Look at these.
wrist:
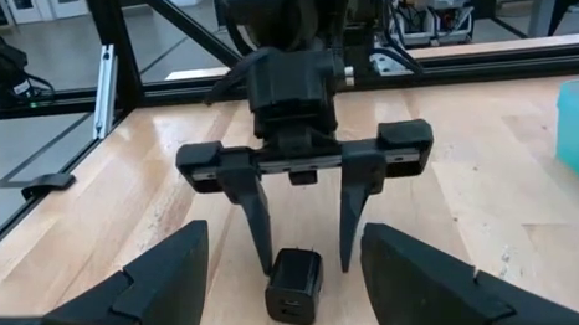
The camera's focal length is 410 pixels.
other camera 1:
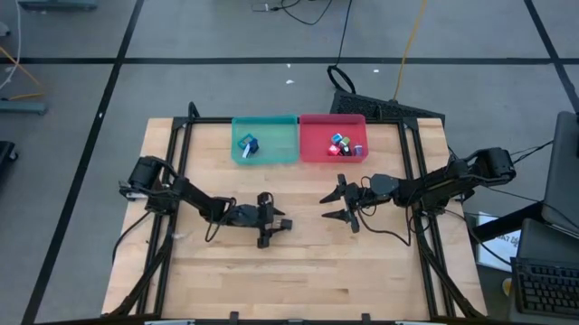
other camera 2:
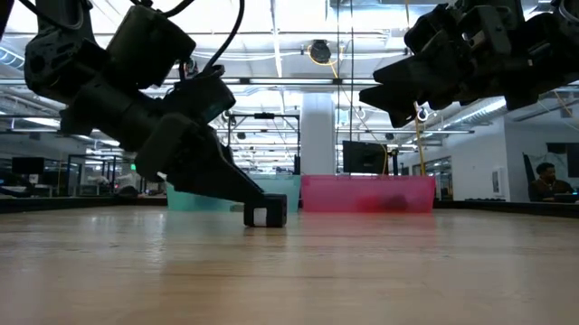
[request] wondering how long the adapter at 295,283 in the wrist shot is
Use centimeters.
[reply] Roughly 4.8 cm
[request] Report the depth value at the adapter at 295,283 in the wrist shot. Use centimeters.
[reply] Roughly 25.4 cm
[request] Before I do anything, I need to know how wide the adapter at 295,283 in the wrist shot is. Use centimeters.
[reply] Roughly 3.2 cm
